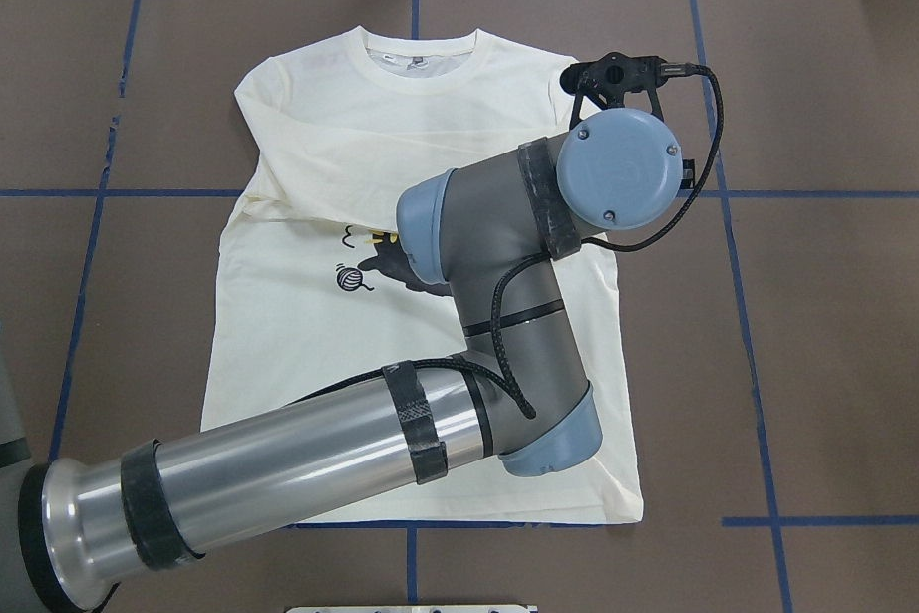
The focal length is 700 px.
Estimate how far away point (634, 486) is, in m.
0.762
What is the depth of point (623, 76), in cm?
57.1
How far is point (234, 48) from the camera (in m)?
0.980
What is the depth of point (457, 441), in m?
0.454
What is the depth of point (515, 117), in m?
0.936
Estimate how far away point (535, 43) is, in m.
0.984
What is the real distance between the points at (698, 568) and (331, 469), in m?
0.499
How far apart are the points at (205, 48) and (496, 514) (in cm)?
73.1
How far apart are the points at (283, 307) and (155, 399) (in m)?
0.177
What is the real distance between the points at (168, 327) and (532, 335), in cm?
52.5
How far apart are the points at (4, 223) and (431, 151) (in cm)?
54.8
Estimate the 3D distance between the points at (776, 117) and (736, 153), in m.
0.082
